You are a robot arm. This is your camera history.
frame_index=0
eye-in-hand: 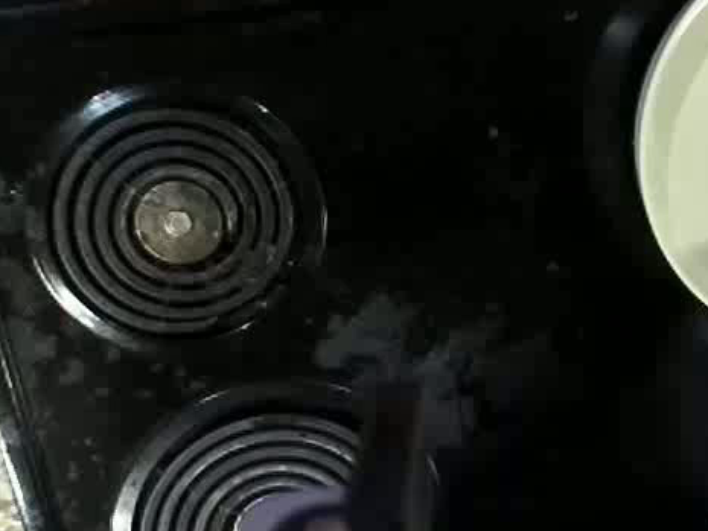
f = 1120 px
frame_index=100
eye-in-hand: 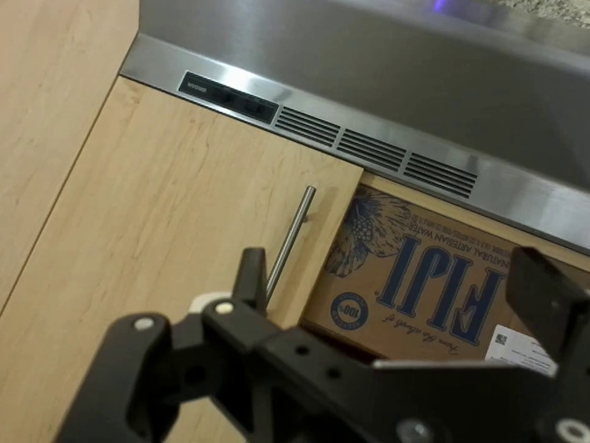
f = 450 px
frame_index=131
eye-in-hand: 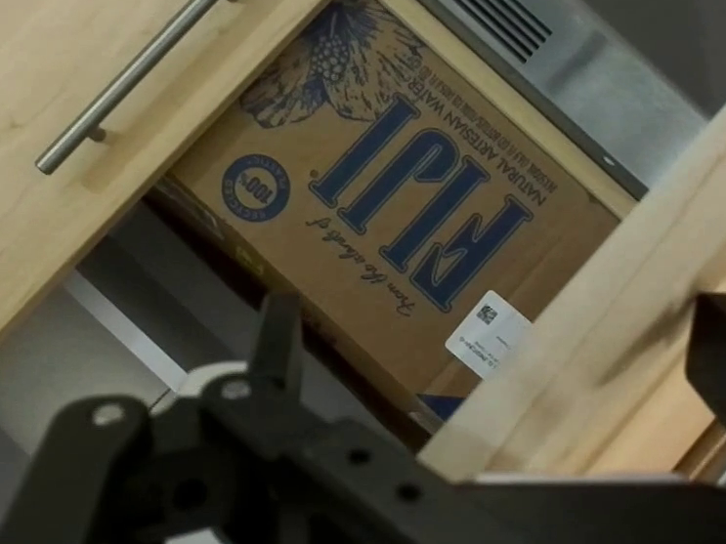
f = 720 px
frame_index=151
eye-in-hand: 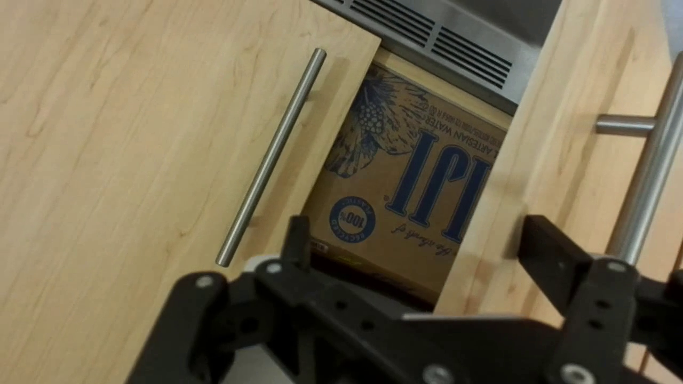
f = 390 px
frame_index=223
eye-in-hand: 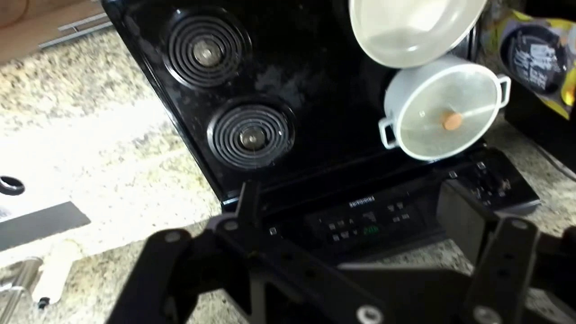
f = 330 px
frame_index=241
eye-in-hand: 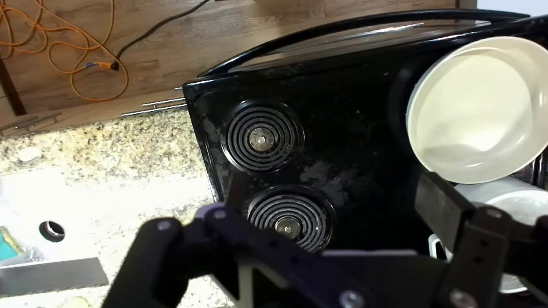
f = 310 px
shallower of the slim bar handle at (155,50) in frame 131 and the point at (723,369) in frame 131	the point at (723,369) in frame 131
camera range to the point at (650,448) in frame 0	81 centimetres
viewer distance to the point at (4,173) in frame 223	84 centimetres
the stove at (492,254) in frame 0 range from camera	77 centimetres
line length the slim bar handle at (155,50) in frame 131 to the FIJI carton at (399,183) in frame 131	18 centimetres
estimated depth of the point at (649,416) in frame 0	81 centimetres
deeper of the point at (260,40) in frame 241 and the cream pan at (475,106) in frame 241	the point at (260,40) in frame 241
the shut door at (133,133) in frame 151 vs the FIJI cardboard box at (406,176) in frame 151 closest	the shut door
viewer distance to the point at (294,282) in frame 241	8 centimetres
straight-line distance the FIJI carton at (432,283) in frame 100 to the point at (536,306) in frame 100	41 centimetres
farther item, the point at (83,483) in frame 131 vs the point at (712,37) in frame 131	the point at (712,37) in frame 131
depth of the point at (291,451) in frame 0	79 centimetres
